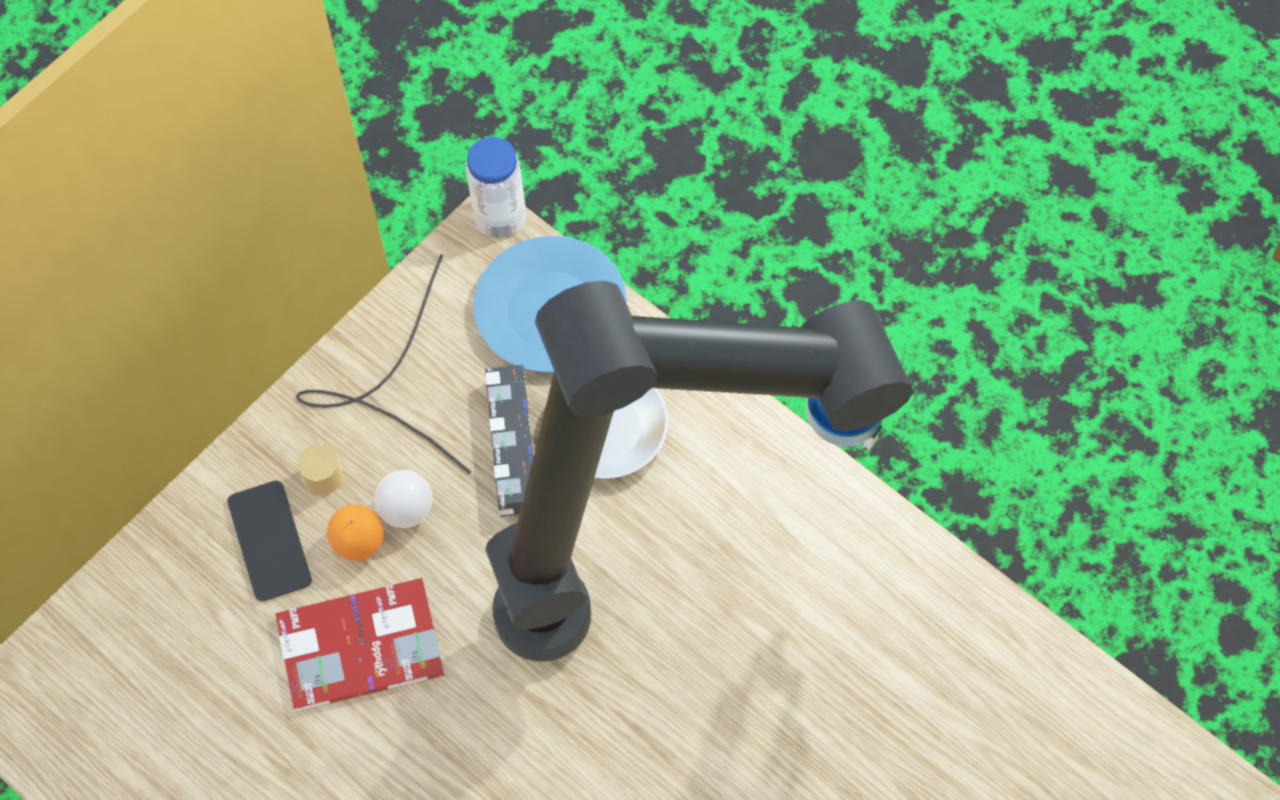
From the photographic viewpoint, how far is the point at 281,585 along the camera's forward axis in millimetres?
2717

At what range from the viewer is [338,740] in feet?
8.668

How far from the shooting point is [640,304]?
2878 mm

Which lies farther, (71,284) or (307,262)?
(307,262)

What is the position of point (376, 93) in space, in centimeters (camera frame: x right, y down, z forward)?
(-43.8, -51.0, 382.2)

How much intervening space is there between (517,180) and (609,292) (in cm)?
72.7

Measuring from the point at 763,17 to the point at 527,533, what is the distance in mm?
1668

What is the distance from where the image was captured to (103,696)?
267.1 centimetres

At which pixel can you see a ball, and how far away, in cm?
(403, 499), 269.9 cm

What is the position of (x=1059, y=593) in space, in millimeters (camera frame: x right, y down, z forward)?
(624, 288, 3415)

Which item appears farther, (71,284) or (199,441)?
(199,441)

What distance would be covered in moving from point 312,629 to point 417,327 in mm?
415

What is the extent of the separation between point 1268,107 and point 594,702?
176.5 centimetres

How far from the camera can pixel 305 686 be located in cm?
265.8

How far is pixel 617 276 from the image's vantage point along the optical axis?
9.427 feet

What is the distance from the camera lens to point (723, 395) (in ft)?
9.256

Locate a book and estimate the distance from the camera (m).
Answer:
(359, 644), 2.678 m

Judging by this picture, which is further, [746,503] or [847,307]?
[746,503]

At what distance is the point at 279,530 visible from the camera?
274.7 cm
